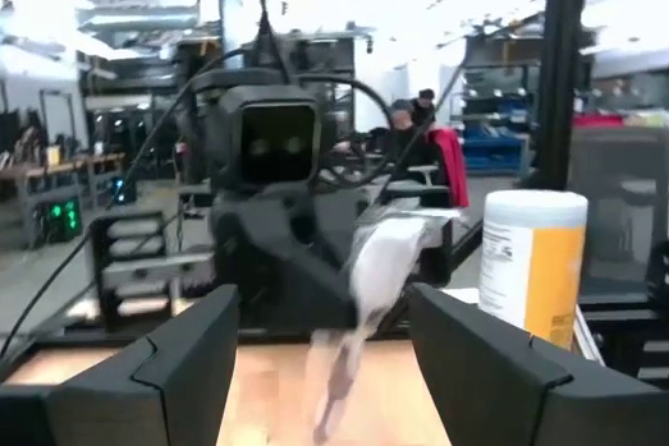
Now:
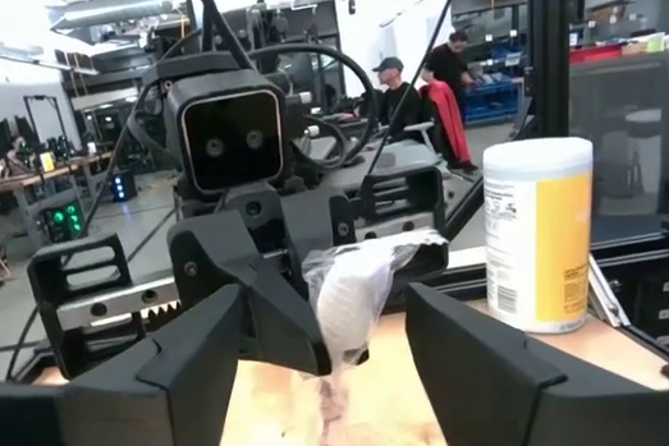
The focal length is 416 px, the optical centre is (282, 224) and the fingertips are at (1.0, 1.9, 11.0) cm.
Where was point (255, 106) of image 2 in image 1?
[298, 116]
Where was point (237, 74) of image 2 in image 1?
[285, 88]
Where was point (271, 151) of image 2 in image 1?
[305, 158]
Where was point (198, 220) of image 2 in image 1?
[242, 205]
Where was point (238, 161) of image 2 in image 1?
[276, 162]
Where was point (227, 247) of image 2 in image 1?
[268, 228]
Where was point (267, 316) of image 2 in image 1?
[299, 284]
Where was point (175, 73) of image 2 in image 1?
[227, 82]
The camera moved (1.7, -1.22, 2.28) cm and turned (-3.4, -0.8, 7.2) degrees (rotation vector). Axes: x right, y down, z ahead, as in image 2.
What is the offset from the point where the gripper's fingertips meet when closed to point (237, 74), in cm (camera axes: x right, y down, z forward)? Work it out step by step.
Same point in image 1: (285, 88)
Lens distortion: small
With the camera's turn undone = (285, 88) rotated by (3.4, 0.8, -7.2) degrees = (272, 61)
Shift in x = 272 − 237 = 35 px
Pixels from centre = 272 − 282 = -10 px
Depth = (focal length × move right − pixels from centre × move ahead) / shift = (416 × 1.7 − (-10) × 2.28) / 35 = (707.2 − (-22.8)) / 35 = 730 / 35 = 20.9 cm
Right of the camera = (x − centre x) × depth / focal length = (237 − 282) × 20.9 / 416 = -2.3 cm
Down from the camera = (y − centre y) × depth / focal length = (74 − 224) × 20.9 / 416 = -7.5 cm
Offset = (right, down, depth) − fingertips = (-2.3, -7.5, 20.9) − (1.0, 1.9, 11.0) = (-3.3, -9.4, 9.9) cm
Is that point where the fingertips would close? no
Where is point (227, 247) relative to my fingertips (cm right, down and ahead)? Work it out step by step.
Same point in image 1: (268, 228)
Lens distortion: small
With the camera's turn undone = (268, 228) rotated by (3.4, 0.8, -7.2) degrees = (273, 205)
Shift in x = 273 − 227 = 46 px
Pixels from centre = 273 − 282 = -9 px
Depth = (focal length × move right − pixels from centre × move ahead) / shift = (416 × 1.7 − (-9) × 2.28) / 46 = (707.2 − (-20.52)) / 46 = 727.72 / 46 = 15.8 cm
Right of the camera = (x − centre x) × depth / focal length = (227 − 282) × 15.8 / 416 = -2.1 cm
Down from the camera = (y − centre y) × depth / focal length = (247 − 224) × 15.8 / 416 = 0.9 cm
Offset = (right, down, depth) − fingertips = (-2.1, 0.9, 15.8) − (1.0, 1.9, 11.0) = (-3.1, -1.0, 4.8) cm
Is that point where the fingertips would close? no
